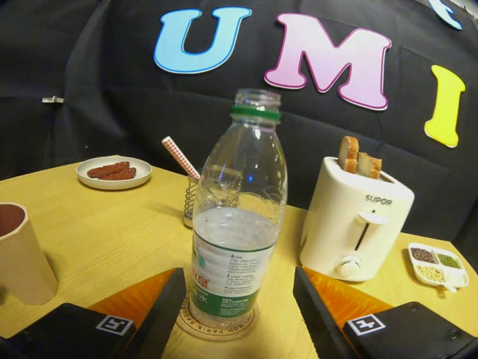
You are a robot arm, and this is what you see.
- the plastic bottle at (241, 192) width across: 54 millimetres
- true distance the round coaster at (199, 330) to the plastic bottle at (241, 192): 154 millimetres
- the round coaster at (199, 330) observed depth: 154 millimetres
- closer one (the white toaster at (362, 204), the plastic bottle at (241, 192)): the plastic bottle
